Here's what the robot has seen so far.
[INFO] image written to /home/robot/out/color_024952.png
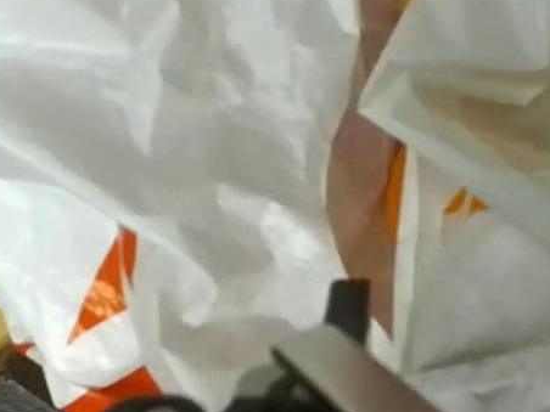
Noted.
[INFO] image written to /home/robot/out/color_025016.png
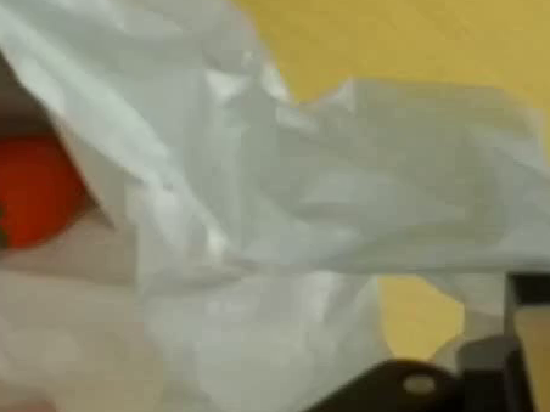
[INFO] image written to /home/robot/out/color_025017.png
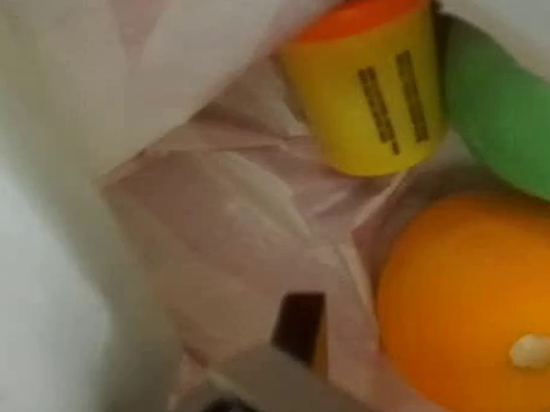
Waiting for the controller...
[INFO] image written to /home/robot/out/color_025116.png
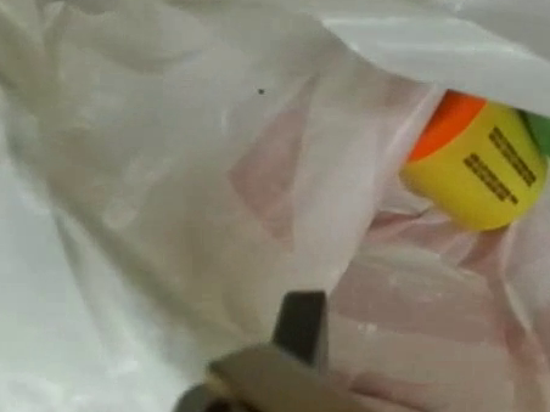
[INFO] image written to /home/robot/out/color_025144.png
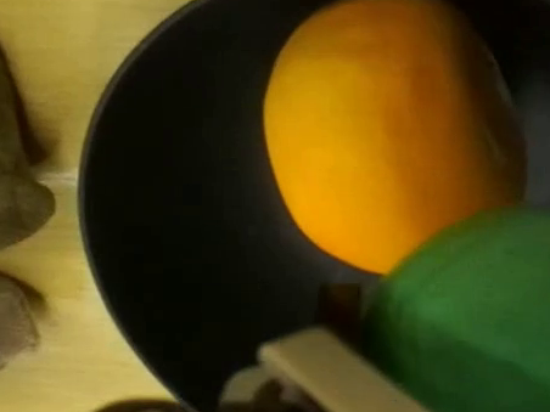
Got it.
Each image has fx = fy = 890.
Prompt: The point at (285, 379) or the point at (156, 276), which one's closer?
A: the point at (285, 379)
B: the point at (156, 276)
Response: A

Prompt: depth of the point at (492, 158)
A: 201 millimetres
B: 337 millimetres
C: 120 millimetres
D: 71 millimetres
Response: A

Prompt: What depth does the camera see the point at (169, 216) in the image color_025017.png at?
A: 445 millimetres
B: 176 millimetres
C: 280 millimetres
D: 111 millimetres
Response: C

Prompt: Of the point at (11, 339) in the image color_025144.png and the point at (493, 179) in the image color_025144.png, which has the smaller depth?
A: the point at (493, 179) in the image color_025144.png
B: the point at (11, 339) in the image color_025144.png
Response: A

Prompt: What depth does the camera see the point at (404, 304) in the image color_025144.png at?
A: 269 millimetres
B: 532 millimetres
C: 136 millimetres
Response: C

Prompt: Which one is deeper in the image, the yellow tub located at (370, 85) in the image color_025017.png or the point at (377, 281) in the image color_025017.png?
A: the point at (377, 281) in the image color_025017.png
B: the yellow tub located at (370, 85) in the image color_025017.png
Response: A

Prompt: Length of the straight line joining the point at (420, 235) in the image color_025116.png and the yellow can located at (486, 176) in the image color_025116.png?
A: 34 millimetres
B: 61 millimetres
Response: B

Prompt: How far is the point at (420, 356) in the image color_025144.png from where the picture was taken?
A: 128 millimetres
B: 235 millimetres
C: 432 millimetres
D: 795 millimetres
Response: A

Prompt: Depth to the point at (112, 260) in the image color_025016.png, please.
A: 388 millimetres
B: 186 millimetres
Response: A

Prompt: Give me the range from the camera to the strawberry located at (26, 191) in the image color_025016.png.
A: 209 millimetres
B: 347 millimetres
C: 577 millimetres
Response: B

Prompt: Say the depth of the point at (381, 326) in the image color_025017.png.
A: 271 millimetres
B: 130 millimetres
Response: A

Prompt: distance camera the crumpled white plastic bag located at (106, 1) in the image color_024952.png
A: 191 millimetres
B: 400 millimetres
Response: A

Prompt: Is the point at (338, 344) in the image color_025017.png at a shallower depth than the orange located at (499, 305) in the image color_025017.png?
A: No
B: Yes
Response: A

